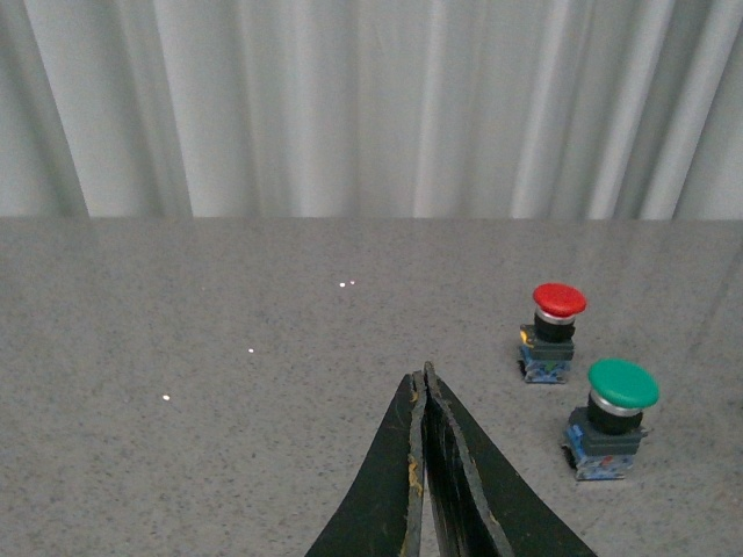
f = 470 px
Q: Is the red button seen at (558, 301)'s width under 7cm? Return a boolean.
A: true
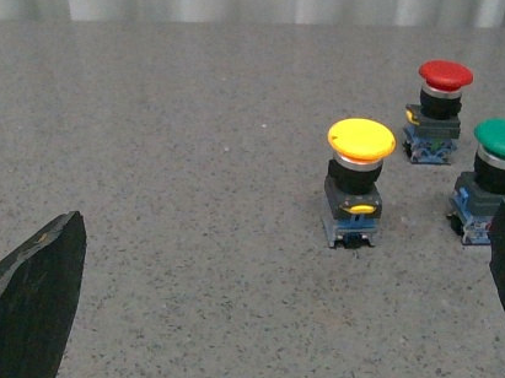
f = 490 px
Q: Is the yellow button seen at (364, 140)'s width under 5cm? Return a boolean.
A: true
